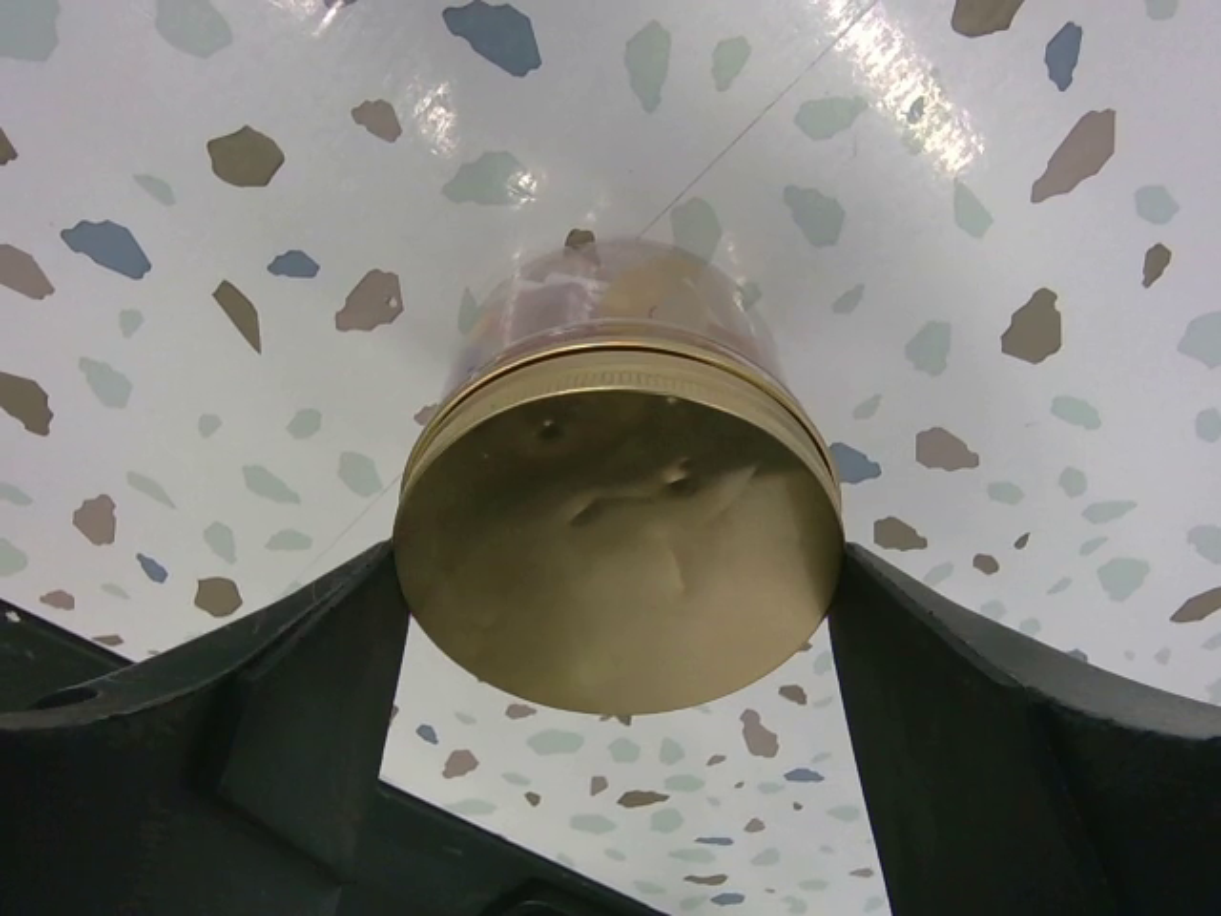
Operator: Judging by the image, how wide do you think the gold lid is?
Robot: 3.0 inches.
